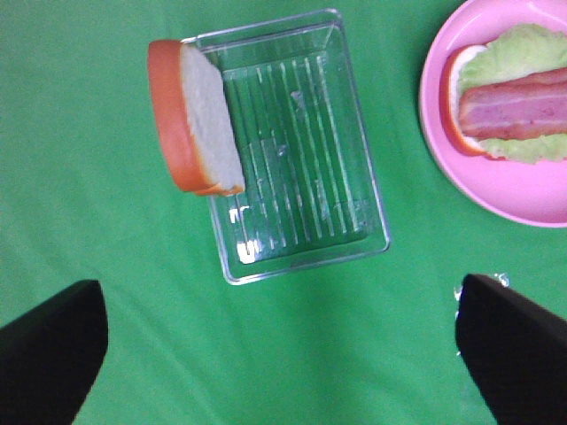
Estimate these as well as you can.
(1) How much space is there between your fingertips and the plate at 526,194?
Solution: My estimate: 33.6 cm.
(2) Compute the depth of the bacon at 524,108 in camera coordinates.
Solution: It's roughly 35.6 cm from the lens.
(3) Figure out whether the bacon at 524,108 lies left or right of the hand.
Solution: Right, no doubt.
